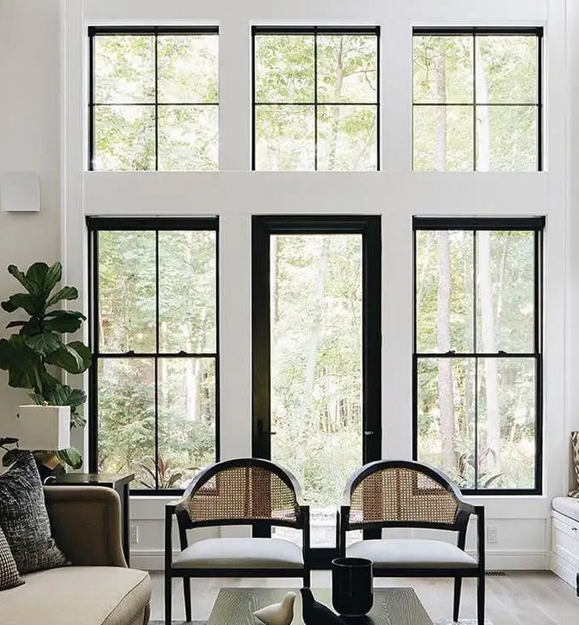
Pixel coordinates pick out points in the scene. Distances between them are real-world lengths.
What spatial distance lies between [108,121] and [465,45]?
2247mm

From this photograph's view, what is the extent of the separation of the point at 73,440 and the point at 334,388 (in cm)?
160

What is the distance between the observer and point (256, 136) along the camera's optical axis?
19.2 feet

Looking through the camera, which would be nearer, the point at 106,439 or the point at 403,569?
the point at 403,569

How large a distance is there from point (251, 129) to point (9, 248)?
162cm

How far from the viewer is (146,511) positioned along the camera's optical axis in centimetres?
569

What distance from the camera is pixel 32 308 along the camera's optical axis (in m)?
5.38

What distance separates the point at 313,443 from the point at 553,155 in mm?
2279

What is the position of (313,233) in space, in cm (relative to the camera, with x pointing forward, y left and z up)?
(581, -15, 48)

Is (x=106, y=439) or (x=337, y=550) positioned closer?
(x=337, y=550)

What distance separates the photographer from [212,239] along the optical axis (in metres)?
5.84

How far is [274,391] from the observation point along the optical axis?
5.80 metres

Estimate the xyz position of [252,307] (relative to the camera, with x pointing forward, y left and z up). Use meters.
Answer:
(5.76, 0.23, 0.03)

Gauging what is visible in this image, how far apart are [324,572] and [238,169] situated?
2.48m

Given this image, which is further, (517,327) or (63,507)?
(517,327)

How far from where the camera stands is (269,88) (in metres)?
5.87

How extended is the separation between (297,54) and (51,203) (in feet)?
5.76

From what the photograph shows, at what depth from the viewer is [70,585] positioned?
3.29 meters

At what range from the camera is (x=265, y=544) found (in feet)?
13.8

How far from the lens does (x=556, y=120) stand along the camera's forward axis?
573 centimetres

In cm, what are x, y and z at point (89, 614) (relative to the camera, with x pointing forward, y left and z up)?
(297, 62, -94)
